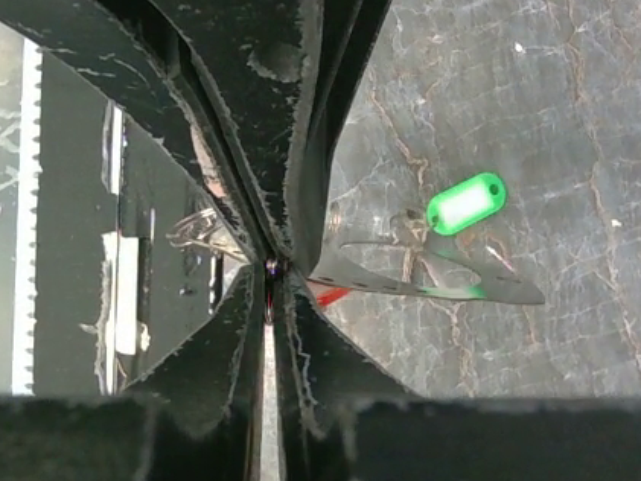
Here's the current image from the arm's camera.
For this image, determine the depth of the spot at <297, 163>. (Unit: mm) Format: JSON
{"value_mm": 116}
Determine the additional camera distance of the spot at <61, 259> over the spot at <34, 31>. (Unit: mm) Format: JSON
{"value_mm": 308}
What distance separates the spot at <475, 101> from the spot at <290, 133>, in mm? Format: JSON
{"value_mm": 277}
